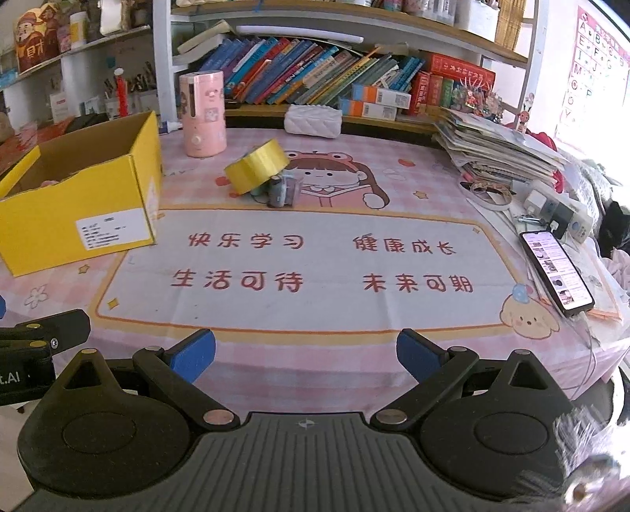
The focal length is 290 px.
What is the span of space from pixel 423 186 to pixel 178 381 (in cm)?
51.0

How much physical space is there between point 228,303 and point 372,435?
236 millimetres

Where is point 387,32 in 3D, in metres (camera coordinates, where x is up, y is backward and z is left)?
(0.663, -0.632, -0.238)

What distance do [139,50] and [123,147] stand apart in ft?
2.273

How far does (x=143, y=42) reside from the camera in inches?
27.35

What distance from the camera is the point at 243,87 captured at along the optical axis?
66.0cm

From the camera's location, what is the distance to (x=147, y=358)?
3.16 inches

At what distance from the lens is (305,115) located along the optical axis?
1.917 feet

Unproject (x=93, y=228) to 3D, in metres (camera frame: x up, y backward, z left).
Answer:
(0.039, -0.275, 0.244)

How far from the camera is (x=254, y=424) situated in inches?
2.14

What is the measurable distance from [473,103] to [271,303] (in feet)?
2.418

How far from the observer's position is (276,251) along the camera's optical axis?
32.9 cm

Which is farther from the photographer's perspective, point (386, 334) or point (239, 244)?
point (239, 244)

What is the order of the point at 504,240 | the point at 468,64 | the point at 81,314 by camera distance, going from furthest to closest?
the point at 468,64, the point at 504,240, the point at 81,314

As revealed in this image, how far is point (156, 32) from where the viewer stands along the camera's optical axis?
0.472 meters

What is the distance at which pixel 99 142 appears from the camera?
1.235 ft

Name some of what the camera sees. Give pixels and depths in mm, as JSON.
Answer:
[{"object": "tablecloth", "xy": [315, 355], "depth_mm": 238}, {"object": "shiny yellow tape roll", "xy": [257, 166], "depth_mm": 364}]

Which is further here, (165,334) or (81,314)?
(165,334)
